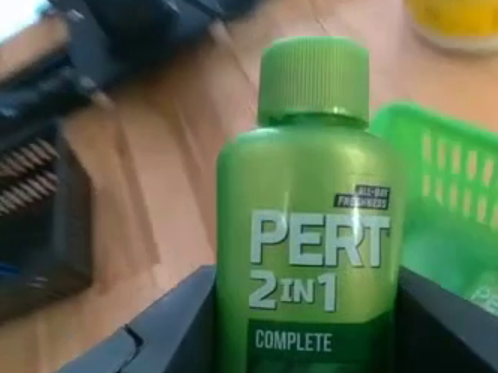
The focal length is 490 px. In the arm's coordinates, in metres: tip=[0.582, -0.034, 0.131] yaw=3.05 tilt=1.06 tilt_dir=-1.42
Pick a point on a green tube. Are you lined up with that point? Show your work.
Green tube: at (311, 173)
Spot straight below the gripper: (306, 282)
Offset right in the image ≈ 0.012 m
Offset up in the image ≈ 0.003 m
Image right, in the arm's axes = (cos(yaw), sin(yaw)) = (cos(3.05), sin(3.05)) = (-0.996, 0.091)
Image up, in the arm's axes = (-sin(yaw), cos(yaw)) = (-0.091, -0.996)
Move = offset right × image right + offset up × image up = 0.012 × (-0.996, 0.091) + 0.003 × (-0.091, -0.996) = (-0.012, -0.002) m
New position = tip + move = (0.582, -0.034) + (-0.012, -0.002) = (0.570, -0.036) m
Length of the move = √((-0.012)² + (-0.002)²) = 0.012 m
Lined up (within 0.02 m)? 0.012 < 0.02, so yes
